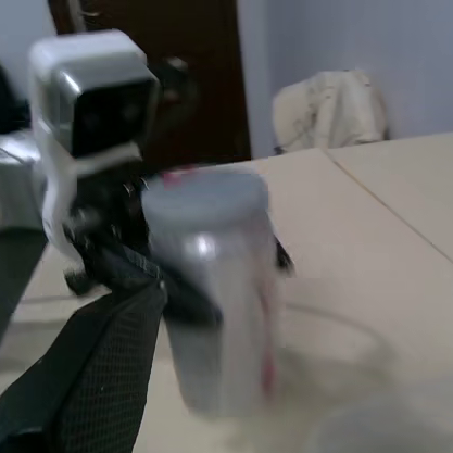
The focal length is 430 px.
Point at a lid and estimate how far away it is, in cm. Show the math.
Position in the image: (206, 198)
Edges: (144, 206), (266, 190)
Size in pixels = sqrt((266 - 144)**2 + (206 - 190)**2) = 123 px
Actual size ~ 4.8 cm
Depth = focal length * actual size / size in pixels = 430 * 4.8 / 123 = 16.8 cm
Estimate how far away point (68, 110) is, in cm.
17.7
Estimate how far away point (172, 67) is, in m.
0.224
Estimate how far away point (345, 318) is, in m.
0.340
